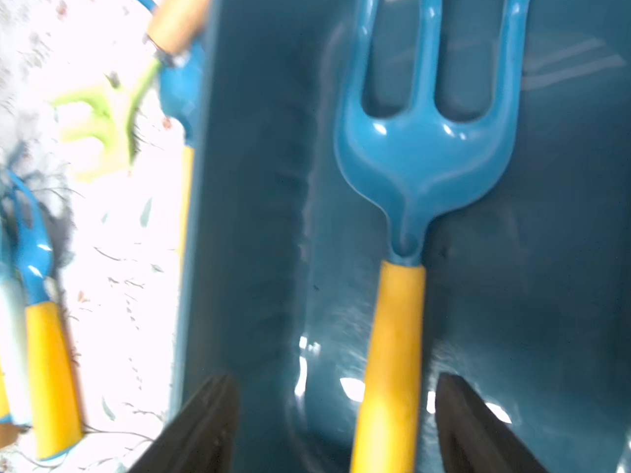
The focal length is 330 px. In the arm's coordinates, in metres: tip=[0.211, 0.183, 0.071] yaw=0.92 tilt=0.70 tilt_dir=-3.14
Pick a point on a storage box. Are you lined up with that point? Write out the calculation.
Storage box: pixel (607, 302)
Spot straight below the gripper: (375, 360)
Offset right in the image ≈ 0.074 m
Offset up in the image ≈ 0.023 m
Image right, in the arm's axes = (cos(yaw), sin(yaw)) = (cos(0.92), sin(0.92)) = (0.606, 0.796)
Image up, in the arm's axes = (-sin(yaw), cos(yaw)) = (-0.796, 0.606)
Move = offset right · image right + offset up · image up = 0.074 · (0.606, 0.796) + 0.023 · (-0.796, 0.606) = (0.027, 0.073) m
New position = tip + move = (0.211, 0.183) + (0.027, 0.073) = (0.238, 0.256) m
Length of the move = √(0.027² + 0.073²) = 0.078 m
Lined up (within 0.02 m)? 0.078 ≥ 0.02, so no
